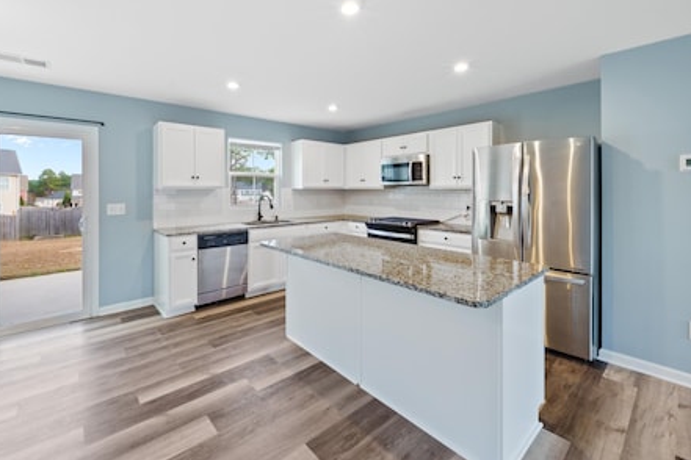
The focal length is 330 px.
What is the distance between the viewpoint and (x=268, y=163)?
16.3 feet

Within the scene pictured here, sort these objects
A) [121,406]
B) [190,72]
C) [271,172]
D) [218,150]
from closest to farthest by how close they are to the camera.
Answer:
[121,406], [190,72], [218,150], [271,172]

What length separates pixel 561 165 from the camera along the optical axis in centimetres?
284

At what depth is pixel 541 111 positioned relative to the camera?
12.4 feet

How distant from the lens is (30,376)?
2375 mm

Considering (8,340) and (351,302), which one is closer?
(351,302)

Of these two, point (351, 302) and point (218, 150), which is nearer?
point (351, 302)

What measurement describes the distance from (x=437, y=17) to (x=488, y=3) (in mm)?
285

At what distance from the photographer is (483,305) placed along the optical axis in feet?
4.86

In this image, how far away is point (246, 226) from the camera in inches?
167

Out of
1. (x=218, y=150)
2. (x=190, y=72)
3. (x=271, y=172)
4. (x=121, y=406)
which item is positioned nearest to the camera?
(x=121, y=406)

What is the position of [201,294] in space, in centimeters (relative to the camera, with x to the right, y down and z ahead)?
(-169, 71, 378)

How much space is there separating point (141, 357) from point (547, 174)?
3.68m

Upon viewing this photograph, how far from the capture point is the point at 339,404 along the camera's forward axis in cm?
229

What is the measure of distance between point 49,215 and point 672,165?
5399mm

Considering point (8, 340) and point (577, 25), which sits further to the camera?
point (8, 340)

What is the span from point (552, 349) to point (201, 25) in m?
3.73

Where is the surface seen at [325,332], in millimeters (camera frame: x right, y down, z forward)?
(-191, 774, 2706)

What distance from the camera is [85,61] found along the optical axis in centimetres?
245

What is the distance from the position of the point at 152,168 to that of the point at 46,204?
1.07 m

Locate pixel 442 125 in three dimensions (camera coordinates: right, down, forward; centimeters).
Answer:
(130, -148, 461)

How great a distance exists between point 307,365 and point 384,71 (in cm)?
260

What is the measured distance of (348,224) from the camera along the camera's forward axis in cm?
517
